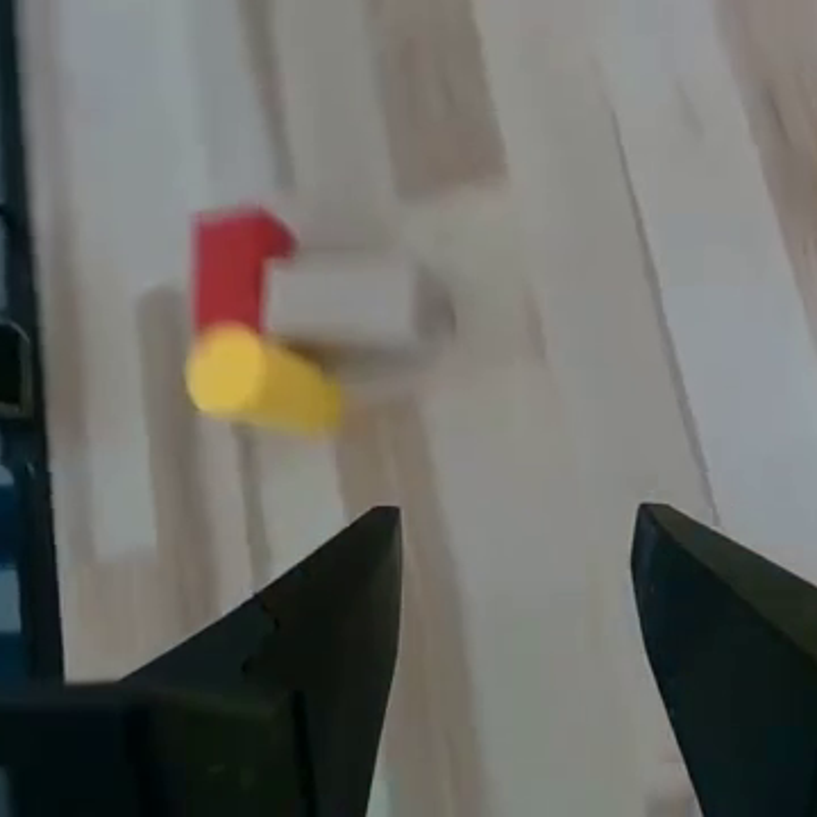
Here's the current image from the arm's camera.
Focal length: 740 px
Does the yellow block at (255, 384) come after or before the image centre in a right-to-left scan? After
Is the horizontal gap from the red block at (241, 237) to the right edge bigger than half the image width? Yes
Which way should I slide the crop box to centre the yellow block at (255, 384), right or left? Left
